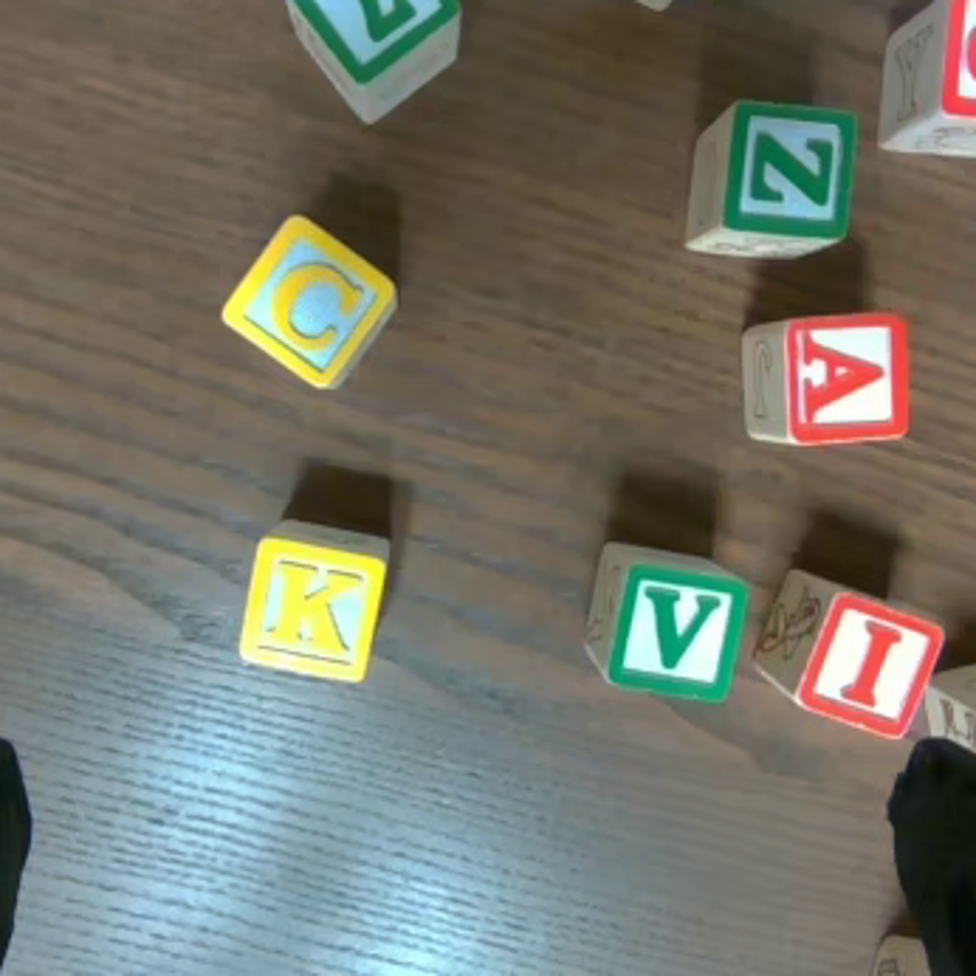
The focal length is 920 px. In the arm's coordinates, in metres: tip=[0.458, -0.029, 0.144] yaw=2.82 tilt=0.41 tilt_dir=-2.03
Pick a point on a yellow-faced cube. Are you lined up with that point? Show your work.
Yellow-faced cube: pixel (311, 308)
Spot straight below the gripper: (414, 568)
Gap right in the image: about -0.025 m
Gap up in the image: about 0.065 m
Image right, in the arm's axes = (cos(yaw), sin(yaw)) = (cos(2.82), sin(2.82)) = (-0.949, 0.316)
Image up, in the arm's axes = (-sin(yaw), cos(yaw)) = (-0.316, -0.949)
Move = gap right * image right + gap up * image up = -0.025 * (-0.949, 0.316) + 0.065 * (-0.316, -0.949) = (0.003, -0.070) m
Goal = tip + move = (0.458, -0.029) + (0.003, -0.070) = (0.461, -0.099) m
Length of the move = sqrt(0.003^2 + (-0.070)^2) = 0.070 m
Lined up (within 0.02 m)? 0.070 >= 0.02, so no
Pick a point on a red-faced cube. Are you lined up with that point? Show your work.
Red-faced cube: pixel (825, 365)
Spot straight below the gripper: (414, 568)
Gap right in the image: about 0.095 m
Gap up in the image: about 0.054 m
Image right, in the arm's axes = (cos(yaw), sin(yaw)) = (cos(2.82), sin(2.82)) = (-0.949, 0.316)
Image up, in the arm's axes = (-sin(yaw), cos(yaw)) = (-0.316, -0.949)
Move = gap right * image right + gap up * image up = 0.095 * (-0.949, 0.316) + 0.054 * (-0.316, -0.949) = (-0.107, -0.021) m
Goal = tip + move = (0.458, -0.029) + (-0.107, -0.021) = (0.351, -0.050) m
Length of the move = sqrt((-0.107)^2 + (-0.021)^2) = 0.109 m
Lined up (within 0.02 m)? 0.109 >= 0.02, so no
